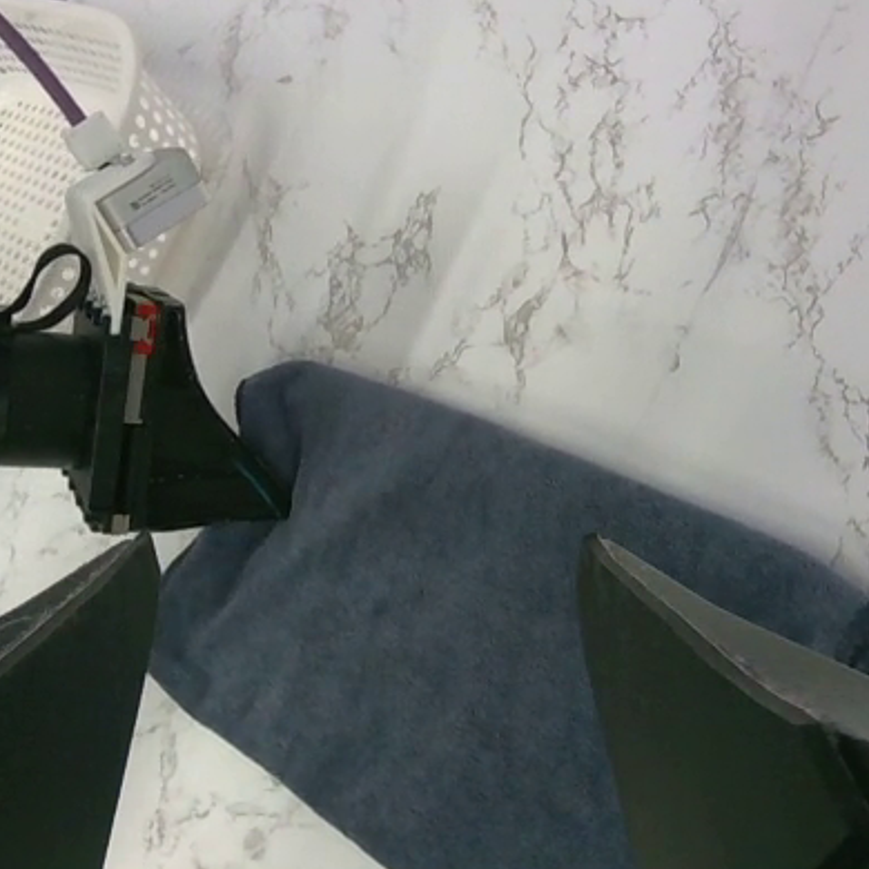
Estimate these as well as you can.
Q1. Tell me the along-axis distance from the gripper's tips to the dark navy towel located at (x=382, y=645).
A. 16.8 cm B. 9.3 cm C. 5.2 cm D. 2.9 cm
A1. B

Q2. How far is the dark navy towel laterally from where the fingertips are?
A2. 0.5 cm right

